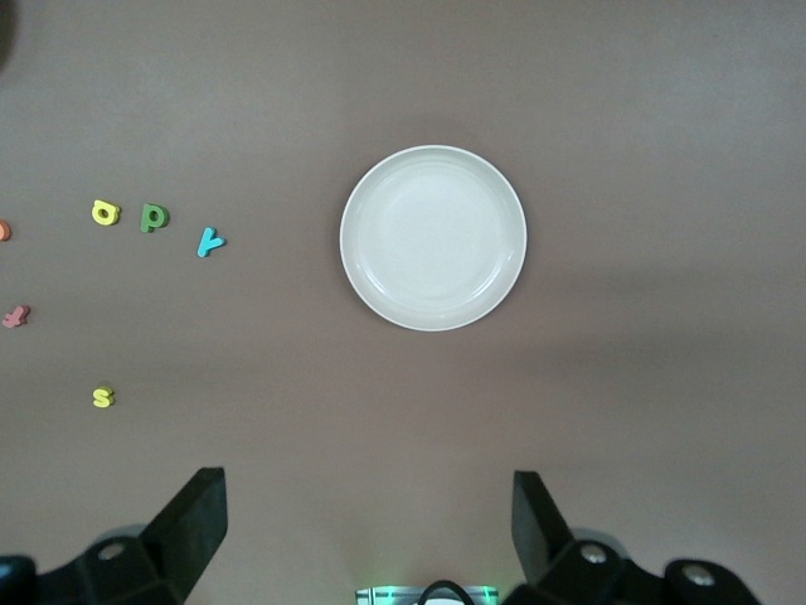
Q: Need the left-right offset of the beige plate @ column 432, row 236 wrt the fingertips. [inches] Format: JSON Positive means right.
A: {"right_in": 1.7}
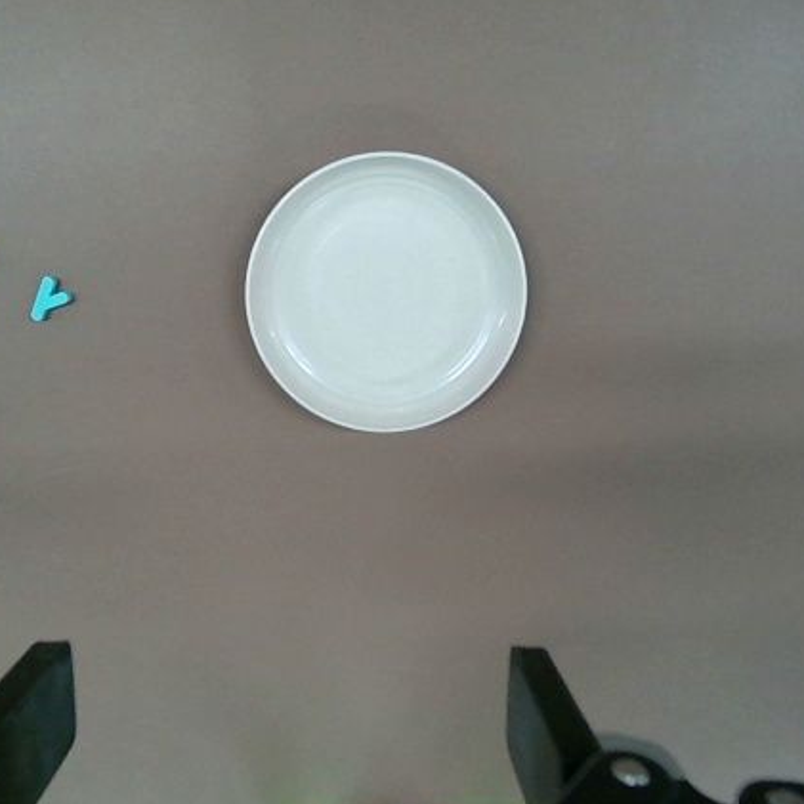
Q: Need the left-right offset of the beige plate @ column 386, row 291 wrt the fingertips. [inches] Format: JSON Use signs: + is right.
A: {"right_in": 1.7}
